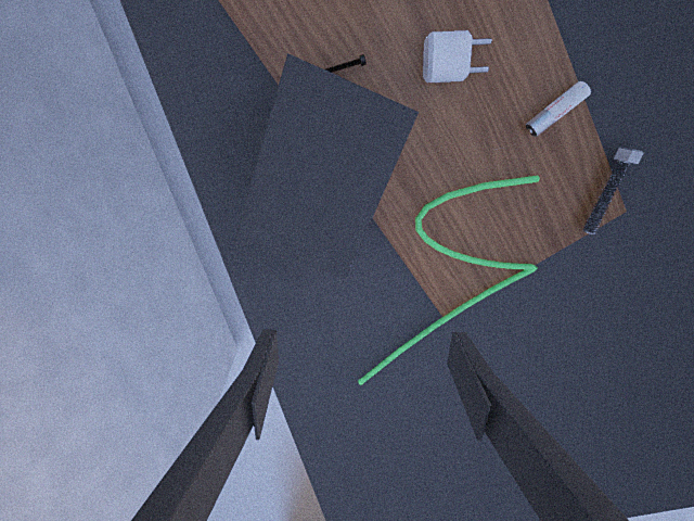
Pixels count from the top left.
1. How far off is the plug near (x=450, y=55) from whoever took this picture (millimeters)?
The plug near (x=450, y=55) sits 263 mm from the camera.
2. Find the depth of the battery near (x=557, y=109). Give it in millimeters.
The battery near (x=557, y=109) lies at roughly 289 mm from the camera.
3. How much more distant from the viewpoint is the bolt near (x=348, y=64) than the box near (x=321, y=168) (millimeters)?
The bolt near (x=348, y=64) sits deeper in the scene than the box near (x=321, y=168), by 51 mm.
